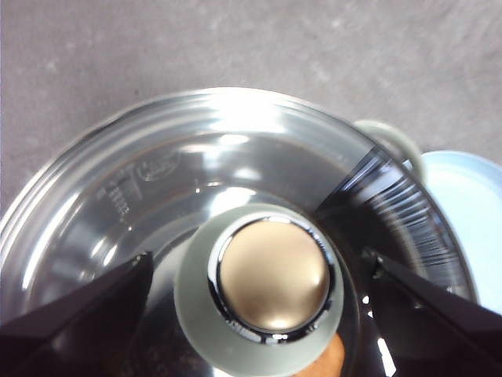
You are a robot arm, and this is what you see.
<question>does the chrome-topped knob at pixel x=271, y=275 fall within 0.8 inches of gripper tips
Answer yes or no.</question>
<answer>Yes.</answer>
